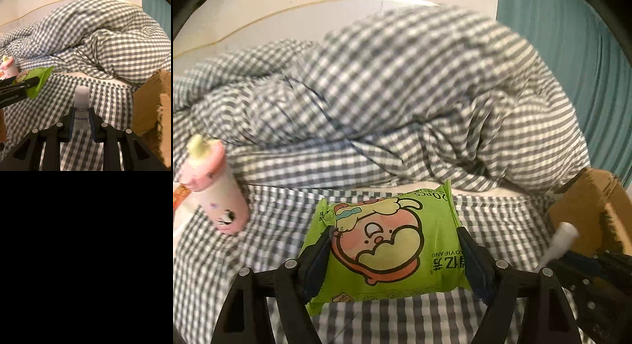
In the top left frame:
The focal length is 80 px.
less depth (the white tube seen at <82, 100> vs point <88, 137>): The white tube seen at <82, 100>.
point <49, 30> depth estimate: 21.9 cm.
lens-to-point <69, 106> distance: 23.5 cm.
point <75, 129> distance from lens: 18.5 cm.
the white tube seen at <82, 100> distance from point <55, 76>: 24.4 cm.
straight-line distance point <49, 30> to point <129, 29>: 28.6 cm.
